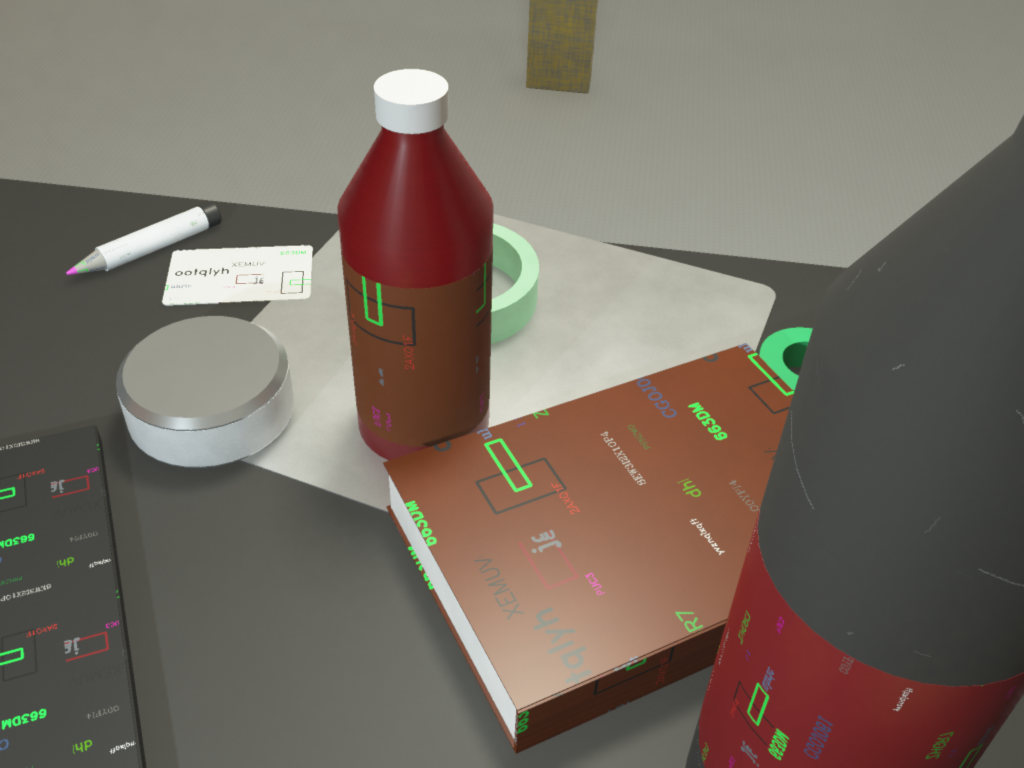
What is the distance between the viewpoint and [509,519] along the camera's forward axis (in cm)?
46.8

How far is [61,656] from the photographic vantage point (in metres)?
0.435

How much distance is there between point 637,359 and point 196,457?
0.245m

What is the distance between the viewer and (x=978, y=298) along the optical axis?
22.0 centimetres

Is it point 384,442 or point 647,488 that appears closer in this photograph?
point 647,488

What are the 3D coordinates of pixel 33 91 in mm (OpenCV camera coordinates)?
(-1059, -647, 2332)

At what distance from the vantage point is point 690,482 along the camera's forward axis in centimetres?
48.7

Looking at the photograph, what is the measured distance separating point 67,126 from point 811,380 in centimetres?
227.8

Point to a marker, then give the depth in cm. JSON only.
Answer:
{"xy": [150, 239], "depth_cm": 64.9}

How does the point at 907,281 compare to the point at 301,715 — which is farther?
the point at 301,715

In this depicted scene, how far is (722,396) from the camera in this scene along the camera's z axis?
530 millimetres

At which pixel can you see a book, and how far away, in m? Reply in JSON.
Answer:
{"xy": [595, 536], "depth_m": 0.462}

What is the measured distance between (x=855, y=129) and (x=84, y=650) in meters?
2.203

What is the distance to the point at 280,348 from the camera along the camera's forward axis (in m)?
0.545

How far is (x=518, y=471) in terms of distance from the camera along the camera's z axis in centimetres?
48.9

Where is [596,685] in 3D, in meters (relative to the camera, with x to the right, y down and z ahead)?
(0.033, 0.119, 0.415)

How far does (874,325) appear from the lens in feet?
0.784

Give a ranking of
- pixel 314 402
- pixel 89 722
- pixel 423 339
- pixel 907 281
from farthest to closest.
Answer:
pixel 314 402, pixel 423 339, pixel 89 722, pixel 907 281

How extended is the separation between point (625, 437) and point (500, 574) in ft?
0.333
